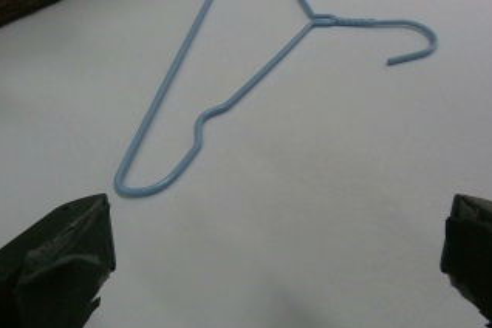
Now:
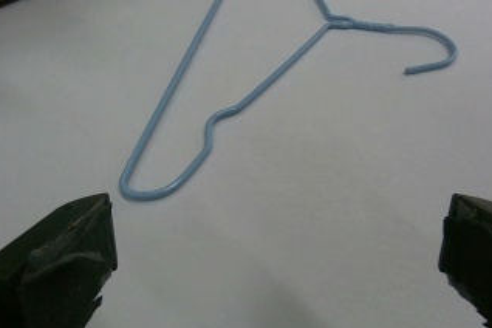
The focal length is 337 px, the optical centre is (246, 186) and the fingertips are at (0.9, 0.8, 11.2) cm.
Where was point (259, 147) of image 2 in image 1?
[247, 142]
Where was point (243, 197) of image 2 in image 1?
[234, 189]
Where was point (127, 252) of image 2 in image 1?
[125, 252]
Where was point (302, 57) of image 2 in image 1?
[287, 55]
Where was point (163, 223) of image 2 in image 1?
[157, 217]
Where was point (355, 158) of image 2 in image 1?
[342, 148]
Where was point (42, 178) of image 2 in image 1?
[41, 182]
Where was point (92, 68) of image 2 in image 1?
[86, 77]
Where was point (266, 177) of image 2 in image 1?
[256, 169]
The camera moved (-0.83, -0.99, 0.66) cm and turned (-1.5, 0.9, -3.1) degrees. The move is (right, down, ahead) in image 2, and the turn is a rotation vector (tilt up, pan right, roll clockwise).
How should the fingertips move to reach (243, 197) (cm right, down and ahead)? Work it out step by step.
In image 1: (234, 189)
Lens distortion: small
Corrected for the turn = (234, 189) rotated by (1.5, -0.9, 3.1) degrees = (229, 179)
Shift in y = 179 − 197 = -18 px
Pixels from centre = 179 − 186 = -7 px
Depth = (focal length × move down − pixels from centre × move ahead) / shift = (337 × (-0.99) − (-7) × 0.66) / (-18) = (-333.63 − (-4.62)) / (-18) = -329.01 / (-18) = 18.3 cm
Right of the camera = (x − centre x) × depth / focal length = (243 − 246) × 18.3 / 337 = -0.2 cm
Down from the camera = (y − centre y) × depth / focal length = (197 − 186) × 18.3 / 337 = 0.6 cm
From the fingertips = (right, down, depth) − fingertips = (-0.2, 0.6, 18.3) − (0.9, 0.8, 11.2) = (-1.1, -0.2, 7.1) cm
Would the fingertips close on that exact spot? no
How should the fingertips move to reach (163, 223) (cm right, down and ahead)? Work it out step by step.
In image 1: (157, 217)
Lens distortion: small
Corrected for the turn = (157, 217) rotated by (1.5, -0.9, 3.1) degrees = (150, 203)
Shift in y = 203 − 223 = -20 px
Pixels from centre = 203 − 186 = 17 px
Depth = (focal length × move down − pixels from centre × move ahead) / shift = (337 × (-0.99) − 17 × 0.66) / (-20) = (-333.63 − 11.22) / (-20) = -344.85 / (-20) = 17.2 cm
Right of the camera = (x − centre x) × depth / focal length = (163 − 246) × 17.2 / 337 = -4.2 cm
Down from the camera = (y − centre y) × depth / focal length = (223 − 186) × 17.2 / 337 = 1.9 cm
From the fingertips = (right, down, depth) − fingertips = (-4.2, 1.9, 17.2) − (0.9, 0.8, 11.2) = (-5.1, 1.1, 6.0) cm
Would the fingertips close on that exact spot? no
